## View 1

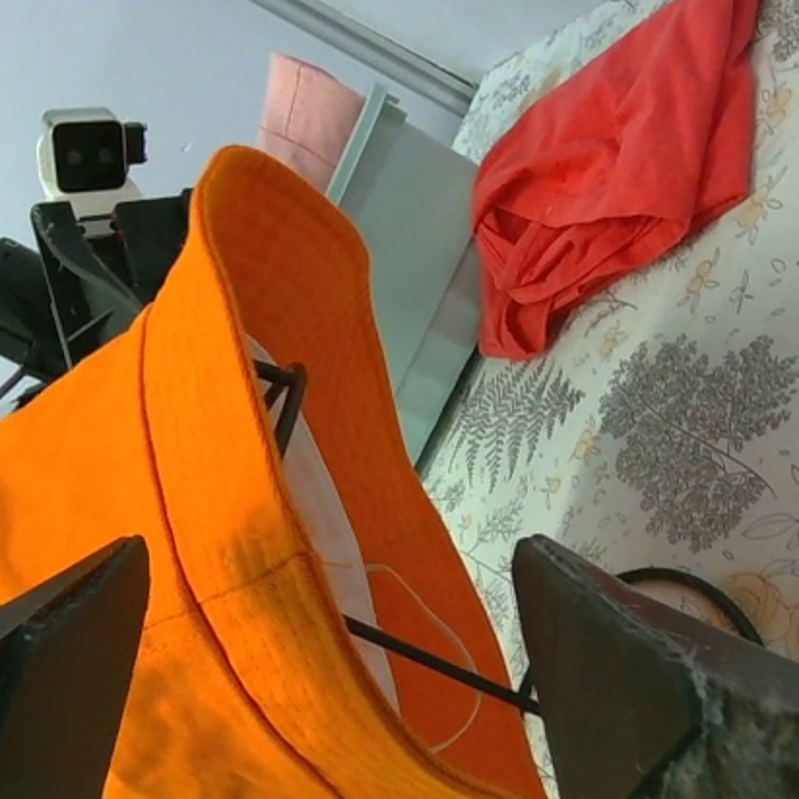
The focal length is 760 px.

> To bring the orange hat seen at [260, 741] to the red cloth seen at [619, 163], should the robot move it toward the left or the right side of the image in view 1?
Right
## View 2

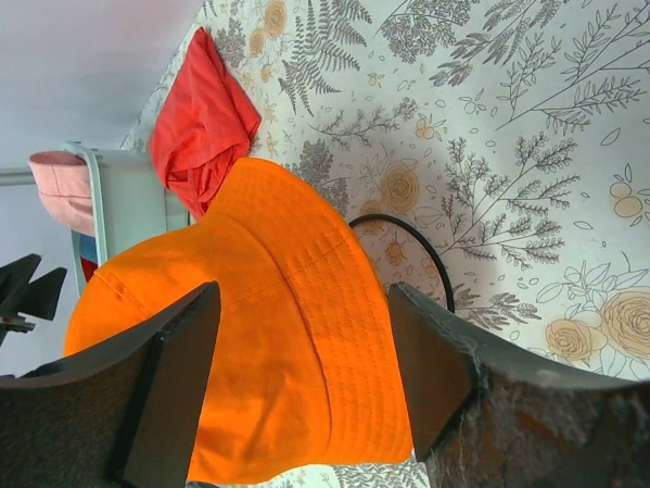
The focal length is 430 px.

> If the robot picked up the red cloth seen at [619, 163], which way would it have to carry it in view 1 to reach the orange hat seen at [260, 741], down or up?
Down
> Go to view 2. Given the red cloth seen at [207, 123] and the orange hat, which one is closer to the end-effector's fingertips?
The orange hat
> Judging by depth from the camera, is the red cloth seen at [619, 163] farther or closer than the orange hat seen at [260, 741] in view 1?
Farther
